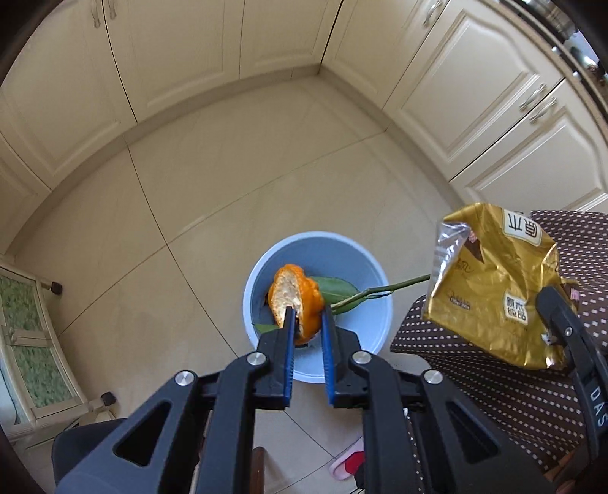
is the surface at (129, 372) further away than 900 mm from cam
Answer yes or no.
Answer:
No
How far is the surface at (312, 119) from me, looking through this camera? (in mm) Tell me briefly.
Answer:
The surface at (312, 119) appears at a camera distance of 817 mm.
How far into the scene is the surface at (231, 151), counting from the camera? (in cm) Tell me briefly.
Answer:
The surface at (231, 151) has a depth from the camera of 69.8 cm.
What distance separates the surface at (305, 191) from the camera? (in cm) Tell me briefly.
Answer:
The estimated depth of the surface at (305, 191) from the camera is 70.7 cm.
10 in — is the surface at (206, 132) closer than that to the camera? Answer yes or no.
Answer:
No
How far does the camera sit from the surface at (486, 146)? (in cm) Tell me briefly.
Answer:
The surface at (486, 146) has a depth from the camera of 54.4 cm.
